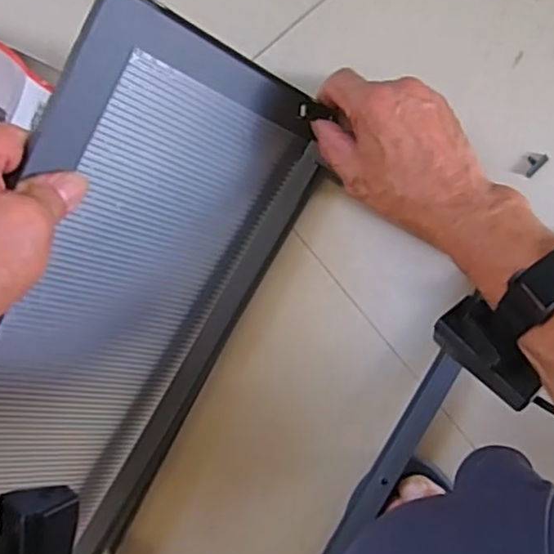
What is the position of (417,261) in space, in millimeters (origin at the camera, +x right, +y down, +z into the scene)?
(105, -12, 457)

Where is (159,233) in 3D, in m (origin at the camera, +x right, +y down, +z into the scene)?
(-0.068, -0.029, 0.421)

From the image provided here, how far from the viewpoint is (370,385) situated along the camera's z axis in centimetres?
48.0

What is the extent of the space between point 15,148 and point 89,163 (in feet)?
0.129

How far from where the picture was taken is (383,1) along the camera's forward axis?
0.435 m

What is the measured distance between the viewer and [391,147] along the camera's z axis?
0.366 m

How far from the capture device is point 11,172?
346 mm

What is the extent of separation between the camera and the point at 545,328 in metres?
0.305

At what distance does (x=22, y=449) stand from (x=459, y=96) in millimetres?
367

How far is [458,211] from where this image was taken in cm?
34.3

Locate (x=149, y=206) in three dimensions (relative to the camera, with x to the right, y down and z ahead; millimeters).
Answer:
(-72, -44, 408)

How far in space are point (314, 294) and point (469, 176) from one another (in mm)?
160

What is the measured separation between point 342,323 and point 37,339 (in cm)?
19.8

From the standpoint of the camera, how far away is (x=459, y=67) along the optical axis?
0.431m

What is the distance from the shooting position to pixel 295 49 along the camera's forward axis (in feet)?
1.466

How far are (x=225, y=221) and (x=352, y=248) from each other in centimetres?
9.3

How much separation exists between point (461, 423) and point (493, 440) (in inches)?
1.04

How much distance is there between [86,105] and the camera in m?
0.356
